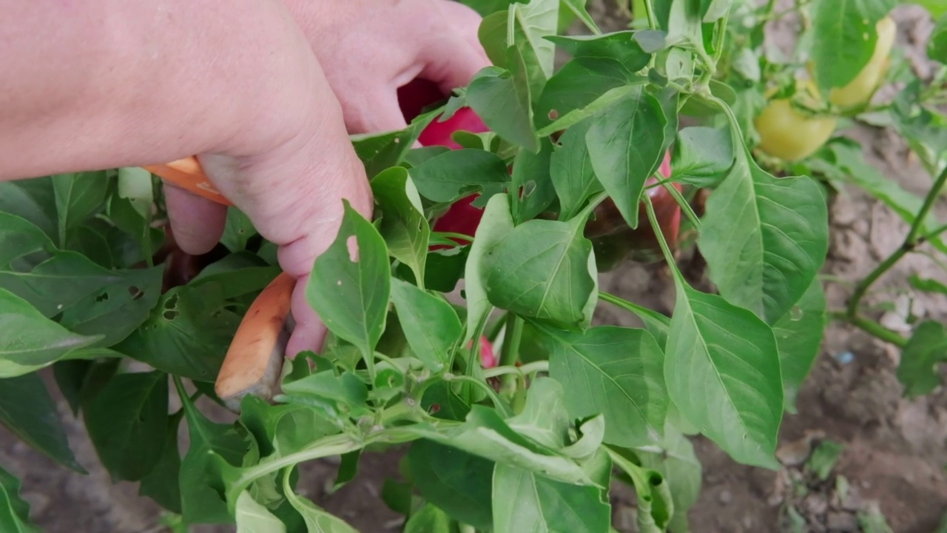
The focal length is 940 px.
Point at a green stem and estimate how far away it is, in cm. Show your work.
Position in the image: (664, 243)
Edge pixels: (644, 195), (681, 286)
Apparent size = sqrt((681 - 644)**2 + (286 - 195)**2) = 98 px
Real size ~ 4.6 cm
Depth = focal length * real size / apparent size = 940 * 4.6 / 98 = 44.1 cm
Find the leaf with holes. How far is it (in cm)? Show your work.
Position in the image: (354, 283)
Edge pixels: (345, 200), (365, 356)
Apparent size = sqrt((365 - 345)**2 + (356 - 200)**2) = 157 px
Real size ~ 5.9 cm
Depth = focal length * real size / apparent size = 940 * 5.9 / 157 = 35.3 cm
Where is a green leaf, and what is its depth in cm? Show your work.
Position in the image: (724, 374)
Edge pixels: (681, 280), (763, 466)
Apparent size = sqrt((763 - 681)**2 + (466 - 280)**2) = 203 px
Real size ~ 8.8 cm
Depth = focal length * real size / apparent size = 940 * 8.8 / 203 = 40.7 cm
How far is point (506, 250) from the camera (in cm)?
39.1
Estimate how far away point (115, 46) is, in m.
0.324
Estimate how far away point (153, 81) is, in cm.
34.0
